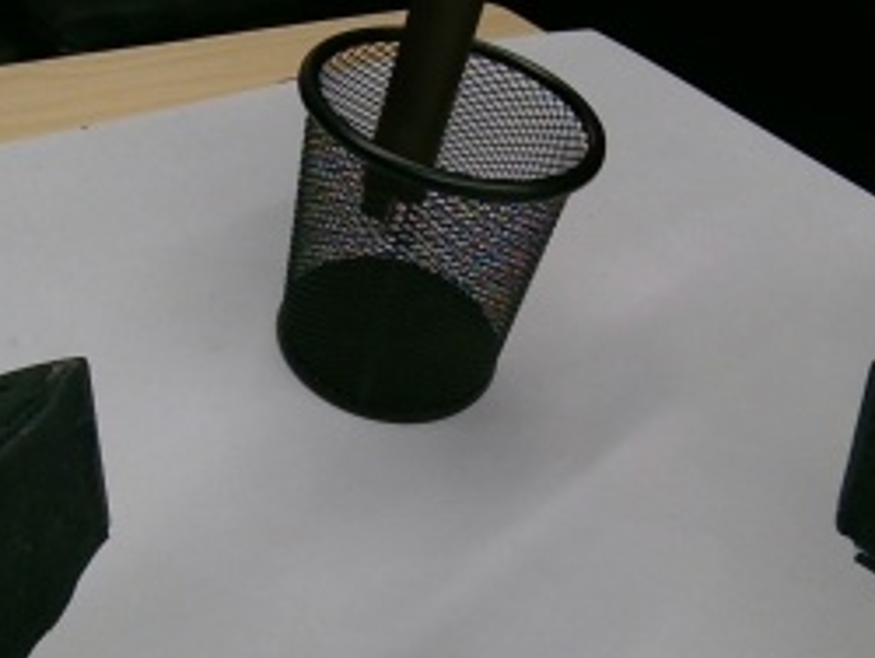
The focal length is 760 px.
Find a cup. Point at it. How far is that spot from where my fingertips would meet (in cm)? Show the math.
Where the fingertips would meet: pixel (491, 399), depth ≈ 11.2 cm
Cup: pixel (421, 236), depth ≈ 20.6 cm
Forward = object depth − fingertip depth = 20.6 − 11.2 = 9.4 cm
Right of the fingertips ≈ -1.0 cm
Down from the fingertips ≈ -4.2 cm
Total distance = √(forward² + right² + down²) = √(9.4² + (-1.0)² + (-4.2)²) = 10.3 cm
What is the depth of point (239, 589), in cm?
20.9
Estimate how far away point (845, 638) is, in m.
0.24
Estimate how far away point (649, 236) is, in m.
0.38
